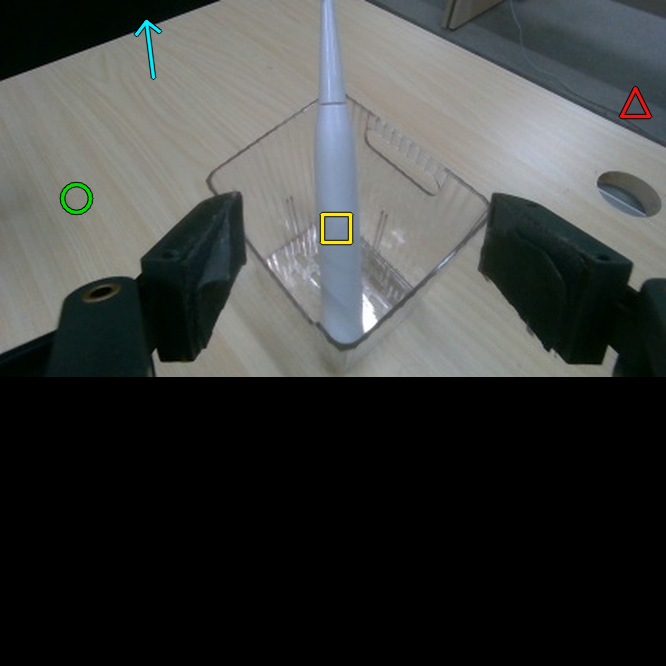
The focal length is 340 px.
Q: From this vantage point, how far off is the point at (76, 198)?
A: 291 mm.
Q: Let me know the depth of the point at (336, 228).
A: 184 mm.
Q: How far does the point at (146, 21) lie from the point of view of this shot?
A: 508 mm.
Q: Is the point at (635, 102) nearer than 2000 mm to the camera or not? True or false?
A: True.
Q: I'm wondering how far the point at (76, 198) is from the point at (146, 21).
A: 343 mm.
